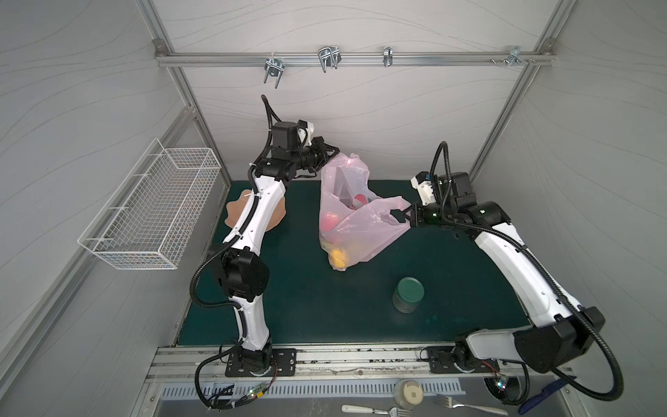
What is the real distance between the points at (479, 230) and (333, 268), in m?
0.543
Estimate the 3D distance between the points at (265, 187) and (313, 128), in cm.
28.3
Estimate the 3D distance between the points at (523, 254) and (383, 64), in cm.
67.4
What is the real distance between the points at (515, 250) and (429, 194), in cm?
25.4
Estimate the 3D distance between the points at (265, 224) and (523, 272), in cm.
50.3
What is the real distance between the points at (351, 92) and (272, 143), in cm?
45.4
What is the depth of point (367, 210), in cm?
78.9
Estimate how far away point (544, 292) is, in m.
0.424
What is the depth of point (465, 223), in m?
0.524
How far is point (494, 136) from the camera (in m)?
1.064
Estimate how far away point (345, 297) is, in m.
0.884
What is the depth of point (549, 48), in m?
0.805
